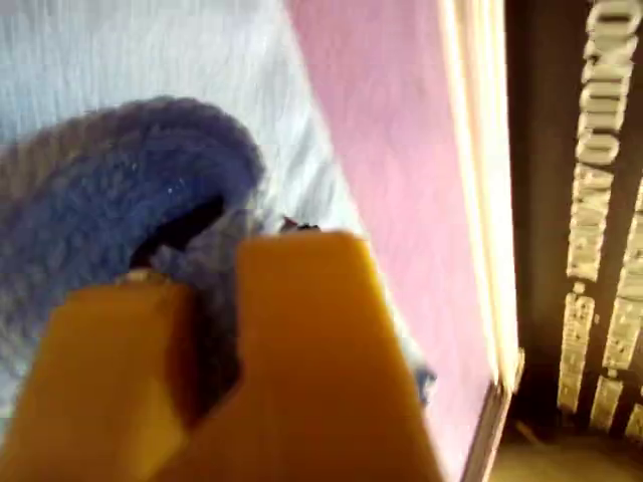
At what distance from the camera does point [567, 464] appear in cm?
76.2

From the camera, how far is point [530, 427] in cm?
81.1

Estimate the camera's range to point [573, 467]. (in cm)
75.7

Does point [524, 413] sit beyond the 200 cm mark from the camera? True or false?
false

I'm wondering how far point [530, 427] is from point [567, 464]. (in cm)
6.9

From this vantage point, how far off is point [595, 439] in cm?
78.1

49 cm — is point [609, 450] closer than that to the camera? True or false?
false

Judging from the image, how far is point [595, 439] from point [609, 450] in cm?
2.2

